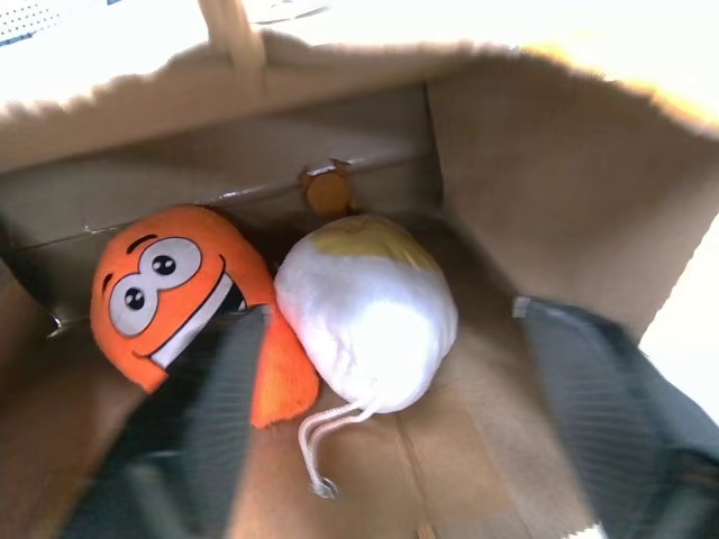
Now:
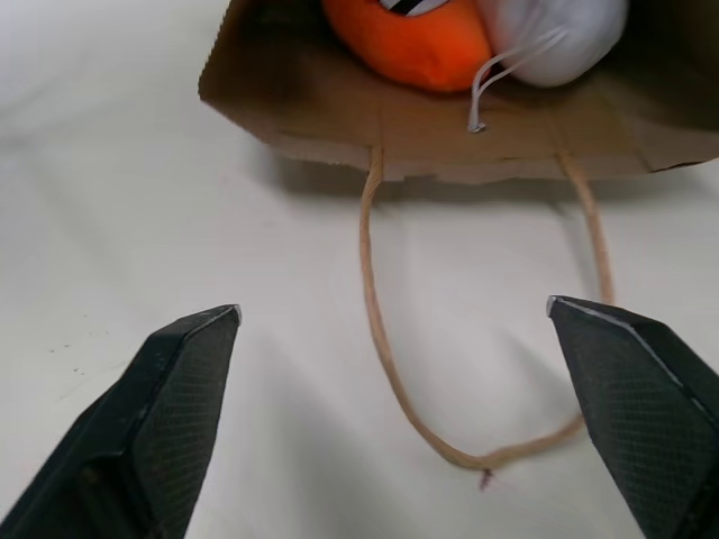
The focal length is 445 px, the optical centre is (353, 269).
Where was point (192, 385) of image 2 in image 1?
on the gripper
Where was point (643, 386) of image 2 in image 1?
on the gripper
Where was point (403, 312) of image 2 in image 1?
out of view
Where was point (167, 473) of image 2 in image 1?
on the gripper
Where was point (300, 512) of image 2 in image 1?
out of view
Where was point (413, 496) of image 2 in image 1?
out of view
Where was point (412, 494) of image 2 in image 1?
out of view
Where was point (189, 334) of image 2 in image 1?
on the gripper
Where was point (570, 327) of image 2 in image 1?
on the gripper
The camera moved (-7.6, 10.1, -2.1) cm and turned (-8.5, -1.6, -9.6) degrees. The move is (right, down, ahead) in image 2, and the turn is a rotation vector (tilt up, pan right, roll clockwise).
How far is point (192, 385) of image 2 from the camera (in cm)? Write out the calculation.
In image 1: it moves with the camera, so can't triangulate
Estimated depth ≈ 7.5 cm
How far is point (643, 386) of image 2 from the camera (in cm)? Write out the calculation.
In image 1: it moves with the camera, so can't triangulate
Estimated depth ≈ 6.9 cm
